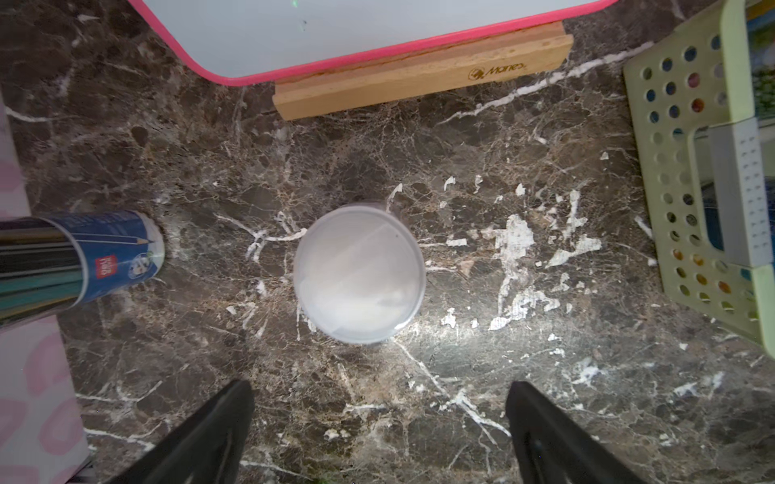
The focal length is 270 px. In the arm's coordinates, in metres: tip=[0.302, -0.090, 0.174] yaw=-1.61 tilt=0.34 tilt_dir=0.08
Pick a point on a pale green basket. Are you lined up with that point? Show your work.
Pale green basket: at (684, 256)
Going straight down, the gripper lands at: (382, 334)
Gap right in the picture ≈ 0.233 m
Gap up in the picture ≈ 0.022 m
Picture right, in the arm's axes = (cos(yaw), sin(yaw)) = (cos(-1.61), sin(-1.61)) = (-0.039, -0.999)
Picture up, in the arm's axes = (-sin(yaw), cos(yaw)) = (0.999, -0.039)
Move = gap right · picture right + gap up · picture up = 0.233 · (-0.039, -0.999) + 0.022 · (0.999, -0.039) = (0.013, -0.234) m
Goal = tip + move = (0.302, -0.090) + (0.013, -0.234) = (0.315, -0.324) m
Length of the move = √(0.013² + (-0.234)²) = 0.234 m
Lined up (within 0.02 m)? 0.234 ≥ 0.02, so no
